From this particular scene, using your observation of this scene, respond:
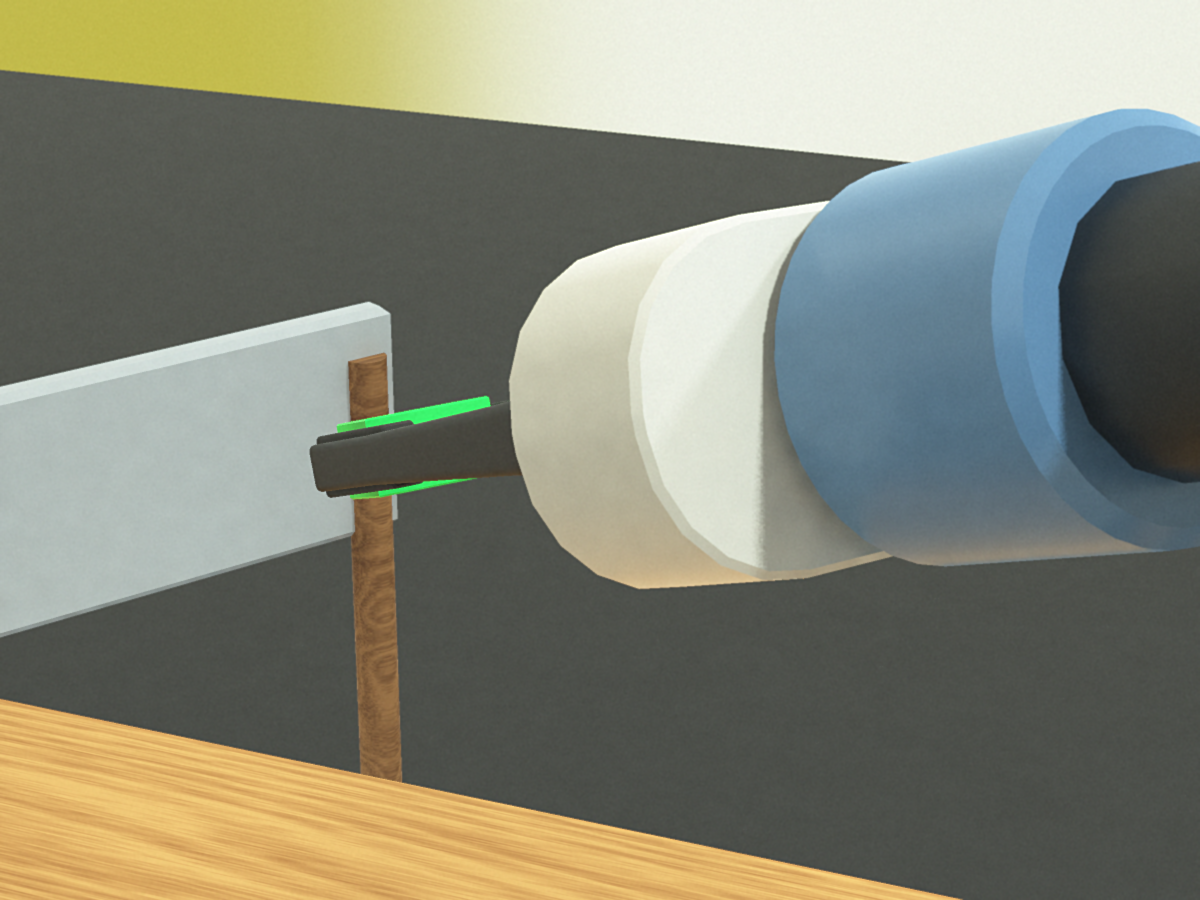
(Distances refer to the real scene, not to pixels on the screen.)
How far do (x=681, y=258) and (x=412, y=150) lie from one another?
5.236 m

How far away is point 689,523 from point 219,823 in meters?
0.644

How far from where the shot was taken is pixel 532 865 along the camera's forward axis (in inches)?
38.84

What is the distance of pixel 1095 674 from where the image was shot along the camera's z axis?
127.26 inches

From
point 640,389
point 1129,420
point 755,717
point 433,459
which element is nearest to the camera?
point 1129,420

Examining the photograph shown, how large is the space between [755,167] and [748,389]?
16.650ft

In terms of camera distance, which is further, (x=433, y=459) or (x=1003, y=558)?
(x=433, y=459)

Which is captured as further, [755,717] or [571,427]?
[755,717]

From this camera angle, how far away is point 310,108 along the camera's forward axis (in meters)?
5.949

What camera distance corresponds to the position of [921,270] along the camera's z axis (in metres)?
0.387

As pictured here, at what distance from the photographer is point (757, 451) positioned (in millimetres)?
414

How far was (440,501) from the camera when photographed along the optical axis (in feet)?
12.360

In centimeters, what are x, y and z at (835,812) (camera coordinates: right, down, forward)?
(25.0, 38.5, 291.6)

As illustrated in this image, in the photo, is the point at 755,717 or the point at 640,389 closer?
the point at 640,389

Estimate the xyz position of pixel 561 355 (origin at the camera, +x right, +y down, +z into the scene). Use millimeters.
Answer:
(-6, -14, 420)

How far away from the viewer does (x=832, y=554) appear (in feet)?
1.378

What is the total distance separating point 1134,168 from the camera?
38.6 cm

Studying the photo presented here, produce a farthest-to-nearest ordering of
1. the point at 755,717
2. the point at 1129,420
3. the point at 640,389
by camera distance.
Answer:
1. the point at 755,717
2. the point at 640,389
3. the point at 1129,420

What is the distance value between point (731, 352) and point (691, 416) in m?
0.013

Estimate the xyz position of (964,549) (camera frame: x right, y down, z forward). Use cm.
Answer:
(5.4, 1.5, 40.8)

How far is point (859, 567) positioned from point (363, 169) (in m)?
2.196

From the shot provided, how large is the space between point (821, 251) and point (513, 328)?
4.085 metres

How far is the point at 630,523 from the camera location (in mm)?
414
